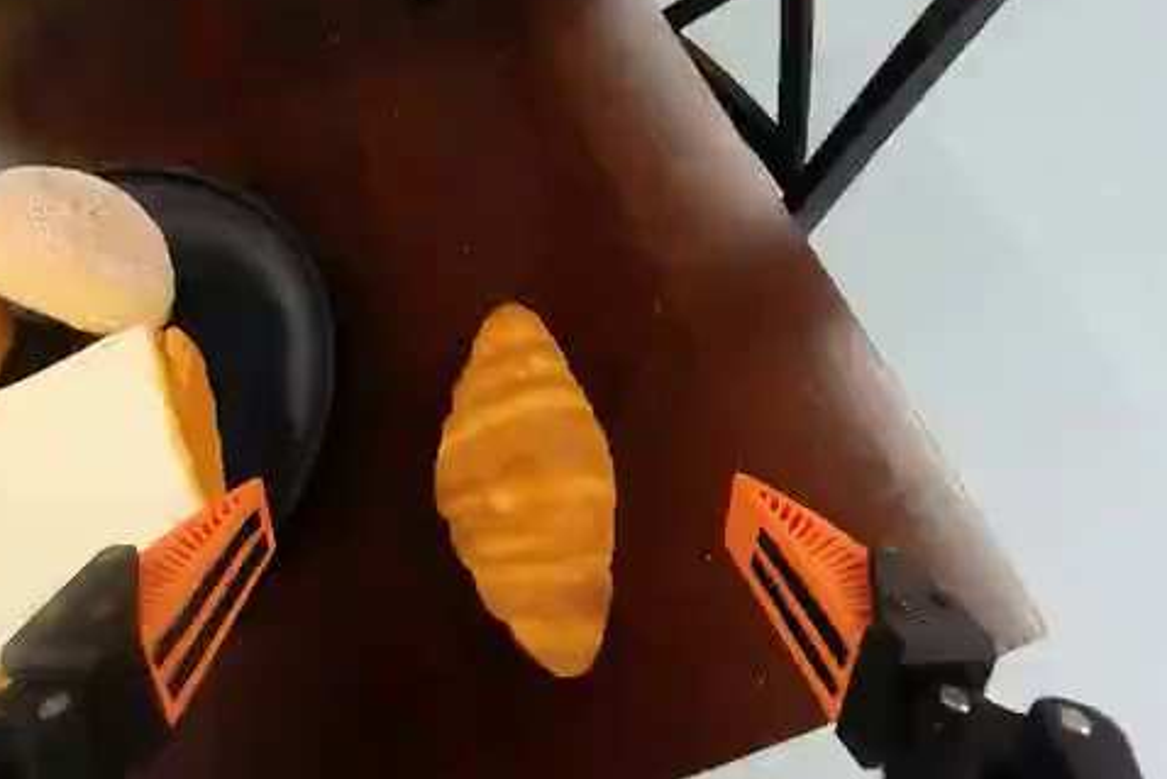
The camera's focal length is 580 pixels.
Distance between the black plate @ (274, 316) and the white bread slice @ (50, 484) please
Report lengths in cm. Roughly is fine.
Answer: 11 centimeters
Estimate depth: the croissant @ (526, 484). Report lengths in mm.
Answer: 205 millimeters
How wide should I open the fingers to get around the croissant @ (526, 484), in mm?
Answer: 67 millimeters
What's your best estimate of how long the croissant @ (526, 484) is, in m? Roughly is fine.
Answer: 0.13 meters
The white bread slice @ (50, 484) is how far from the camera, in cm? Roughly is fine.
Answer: 21 centimeters
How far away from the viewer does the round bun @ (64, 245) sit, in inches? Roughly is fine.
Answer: 10 inches
